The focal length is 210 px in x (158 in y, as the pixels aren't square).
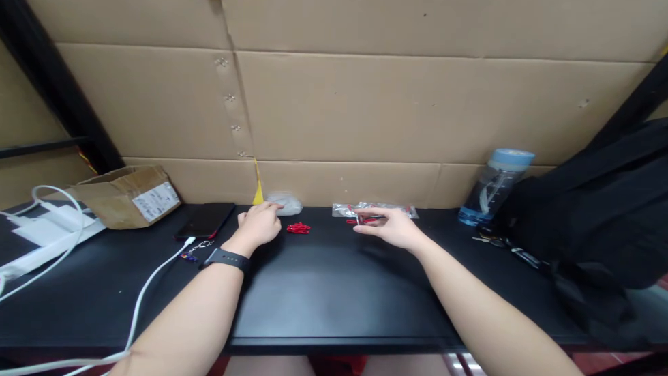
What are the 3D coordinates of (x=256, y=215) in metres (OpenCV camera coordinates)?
(-0.153, 0.072, 0.416)

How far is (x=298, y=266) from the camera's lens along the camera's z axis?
38.9cm

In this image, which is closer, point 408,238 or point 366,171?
point 408,238

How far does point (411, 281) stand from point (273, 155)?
45.6 centimetres

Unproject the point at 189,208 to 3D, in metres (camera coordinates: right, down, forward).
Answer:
(-0.420, 0.078, 0.618)

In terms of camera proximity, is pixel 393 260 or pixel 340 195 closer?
pixel 393 260

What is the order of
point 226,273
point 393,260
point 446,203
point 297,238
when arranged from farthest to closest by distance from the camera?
point 446,203 → point 297,238 → point 393,260 → point 226,273

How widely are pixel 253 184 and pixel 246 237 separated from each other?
0.822 feet

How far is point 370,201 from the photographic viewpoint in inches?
23.71

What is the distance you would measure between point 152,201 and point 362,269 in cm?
50.7

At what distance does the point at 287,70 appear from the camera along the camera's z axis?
0.417m

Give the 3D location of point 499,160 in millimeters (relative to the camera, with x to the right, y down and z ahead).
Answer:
(352, -76, 458)

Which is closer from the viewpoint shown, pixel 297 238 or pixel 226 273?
pixel 226 273

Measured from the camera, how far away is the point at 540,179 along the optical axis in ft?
1.725

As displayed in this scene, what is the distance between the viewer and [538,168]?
0.546 metres

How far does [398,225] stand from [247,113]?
1.405 feet

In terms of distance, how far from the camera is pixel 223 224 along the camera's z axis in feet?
1.642

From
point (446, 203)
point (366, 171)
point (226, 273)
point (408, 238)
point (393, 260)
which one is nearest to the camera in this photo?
point (226, 273)

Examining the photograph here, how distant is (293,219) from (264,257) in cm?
15.0

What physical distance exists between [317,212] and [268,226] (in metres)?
0.200

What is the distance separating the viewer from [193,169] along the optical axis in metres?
0.532

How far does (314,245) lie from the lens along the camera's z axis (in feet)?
1.466

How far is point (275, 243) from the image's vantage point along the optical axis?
17.58 inches
